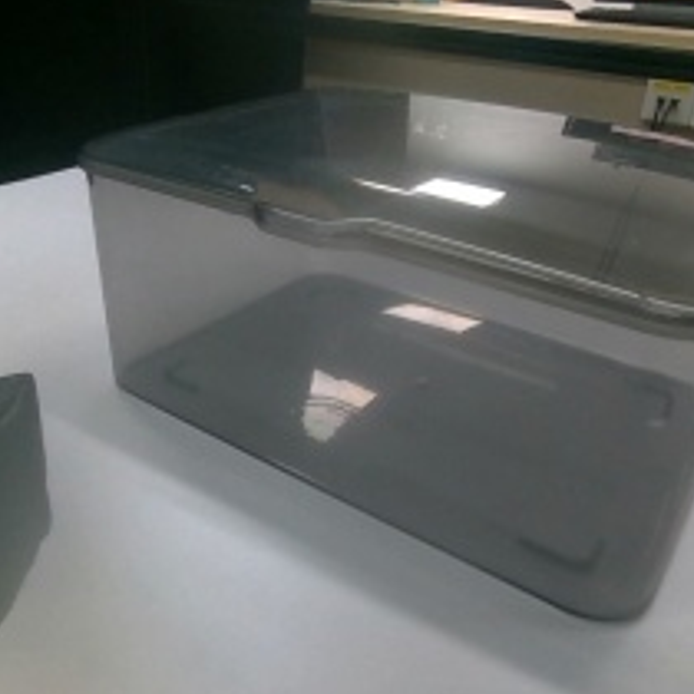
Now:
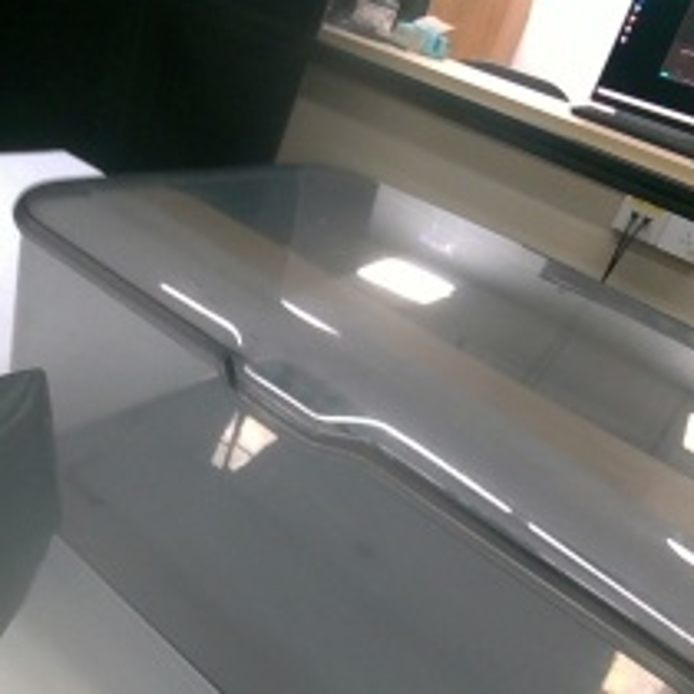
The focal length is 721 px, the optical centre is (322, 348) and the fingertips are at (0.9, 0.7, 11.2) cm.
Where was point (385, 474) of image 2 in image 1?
[387, 251]
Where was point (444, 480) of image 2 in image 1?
[438, 245]
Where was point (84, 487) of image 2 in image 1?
[182, 382]
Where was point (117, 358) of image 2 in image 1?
[197, 262]
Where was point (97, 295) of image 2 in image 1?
[153, 200]
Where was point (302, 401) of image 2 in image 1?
[312, 216]
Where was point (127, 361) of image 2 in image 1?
[208, 265]
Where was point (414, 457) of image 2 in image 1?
[409, 235]
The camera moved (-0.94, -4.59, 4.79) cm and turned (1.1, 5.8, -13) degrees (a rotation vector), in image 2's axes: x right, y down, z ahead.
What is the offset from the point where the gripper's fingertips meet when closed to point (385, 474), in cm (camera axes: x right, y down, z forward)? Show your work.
Match in image 1: (387, 251)
Lens distortion: small
With the camera's turn undone = (387, 251) rotated by (-1.1, -5.8, 13) degrees = (333, 274)
Shift in y = 274 − 474 = -200 px
Pixels from centre = 274 − 348 = -74 px
Depth = (focal length × move down − pixels from centre × move ahead) ÷ shift = (721 × (-4.59) − (-74) × 4.79) ÷ (-200) = (-3309.39 − (-354.46)) ÷ (-200) = -2954.93 ÷ (-200) = 14.8 cm
Right of the camera = (x − centre x) × depth ÷ focal length = (385 − 322) × 14.8 ÷ 721 = 1.3 cm
Down from the camera = (y − centre y) × depth ÷ focal length = (474 − 348) × 14.8 ÷ 721 = 2.6 cm
Offset = (right, down, depth) − fingertips = (1.3, 2.6, 14.8) − (0.9, 0.7, 11.2) = (0.4, 1.9, 3.6) cm
Is that point where the fingertips would close? no
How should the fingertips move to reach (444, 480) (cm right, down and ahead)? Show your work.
Match in image 1: (438, 245)
Lens distortion: small
With the camera's turn undone = (438, 245) rotated by (-1.1, -5.8, 13) degrees = (383, 280)
Shift in y = 280 − 480 = -200 px
Pixels from centre = 280 − 348 = -68 px
Depth = (focal length × move down − pixels from centre × move ahead) ÷ shift = (721 × (-4.59) − (-68) × 4.79) ÷ (-200) = (-3309.39 − (-325.72)) ÷ (-200) = -2983.67 ÷ (-200) = 14.9 cm
Right of the camera = (x − centre x) × depth ÷ focal length = (444 − 322) × 14.9 ÷ 721 = 2.5 cm
Down from the camera = (y − centre y) × depth ÷ focal length = (480 − 348) × 14.9 ÷ 721 = 2.7 cm
Offset = (right, down, depth) − fingertips = (2.5, 2.7, 14.9) − (0.9, 0.7, 11.2) = (1.6, 2.0, 3.7) cm
Is that point where the fingertips would close? no
